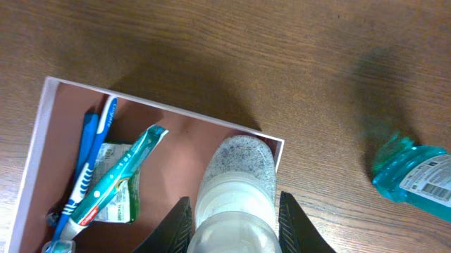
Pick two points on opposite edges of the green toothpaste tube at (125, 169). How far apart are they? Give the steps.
True size: about 14.2 cm
Edges: (61, 239), (164, 129)
Size in pixels = sqrt((164 - 61)^2 + (239 - 129)^2) = 151 px
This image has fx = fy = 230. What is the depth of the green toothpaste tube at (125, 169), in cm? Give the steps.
Distance from the camera = focal length * true size / size in pixels = 230 * 14.2 / 151 = 21.6 cm
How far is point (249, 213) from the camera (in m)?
0.087
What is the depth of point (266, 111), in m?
0.273
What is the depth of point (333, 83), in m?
0.274
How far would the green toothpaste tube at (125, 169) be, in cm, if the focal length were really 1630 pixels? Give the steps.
Distance from the camera = focal length * true size / size in pixels = 1630 * 14.2 / 151 = 153.3 cm
